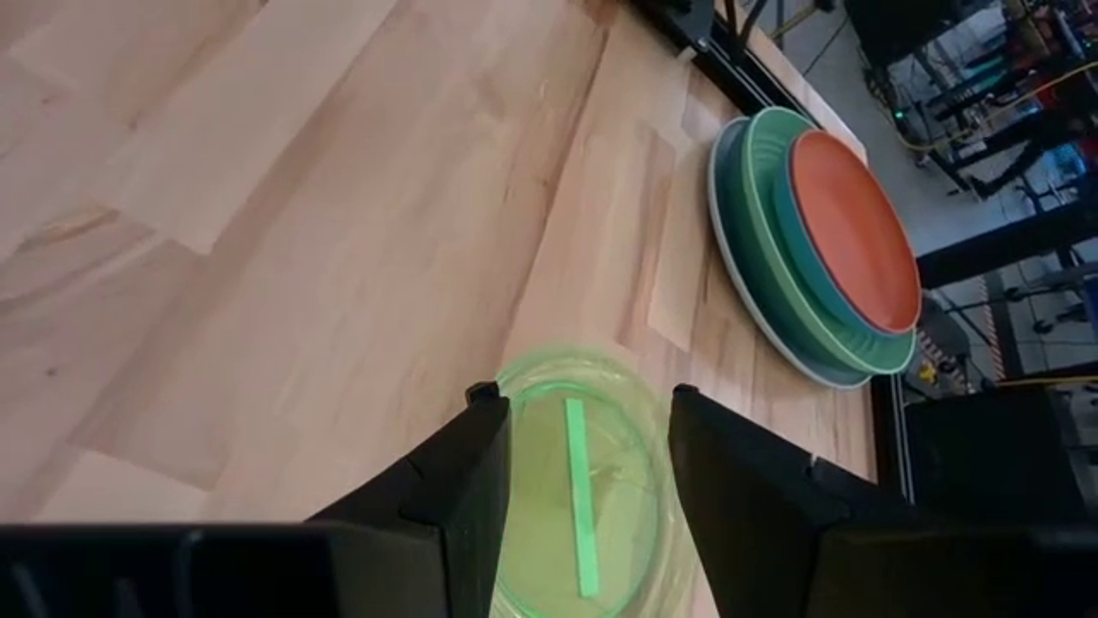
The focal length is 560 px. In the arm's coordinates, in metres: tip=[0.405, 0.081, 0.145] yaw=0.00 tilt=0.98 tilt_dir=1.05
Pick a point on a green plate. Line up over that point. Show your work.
Green plate: at (863, 351)
Where the gripper would land: (342, 491)
Error right in the image ≈ 0.379 m
Error up in the image ≈ 0.133 m
Image right, in the arm's axes = (cos(yaw), sin(yaw)) = (cos(0.00), sin(0.00)) = (1.000, 0.000)
Image up, in the arm's axes = (-sin(yaw), cos(yaw)) = (0.000, 1.000)
Move = error right × image right + error up × image up = 0.379 × (1.000, 0.000) + 0.133 × (0.000, 1.000) = (0.379, 0.133) m
Goal = tip + move = (0.405, 0.081) + (0.379, 0.133) = (0.784, 0.214) m
Length of the move = √(0.379² + 0.133²) = 0.402 m
Lined up to begin with (within 0.02 m)? 0.402 ≥ 0.02, so no
